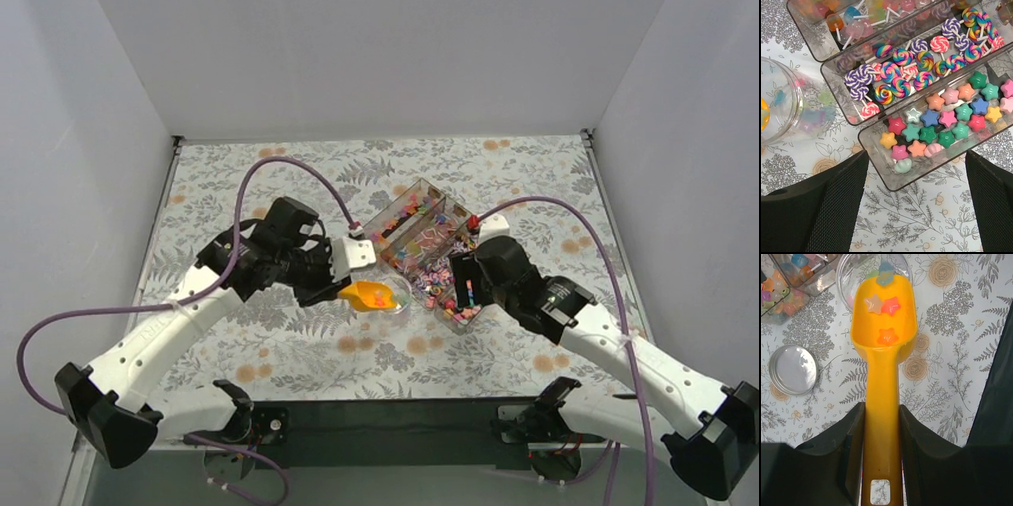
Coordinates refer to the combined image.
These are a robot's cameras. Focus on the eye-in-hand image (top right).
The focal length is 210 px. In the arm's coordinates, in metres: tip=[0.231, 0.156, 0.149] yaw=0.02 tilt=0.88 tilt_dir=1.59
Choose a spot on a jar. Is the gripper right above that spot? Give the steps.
Jar: at (781, 99)
Spot straight below the gripper: (916, 144)
Gap right in the image ≈ -0.119 m
Gap up in the image ≈ 0.044 m
Image right, in the arm's axes = (cos(yaw), sin(yaw)) = (cos(0.02), sin(0.02)) = (1.000, 0.020)
Image up, in the arm's axes = (-sin(yaw), cos(yaw)) = (-0.020, 1.000)
Move = gap right × image right + gap up × image up = -0.119 × (1.000, 0.020) + 0.044 × (-0.020, 1.000) = (-0.120, 0.042) m
Goal = tip + move = (0.231, 0.156) + (-0.120, 0.042) = (0.111, 0.198) m
Length of the move = √((-0.120)² + 0.042²) = 0.127 m
Lined up (within 0.02 m)? 0.127 ≥ 0.02, so no
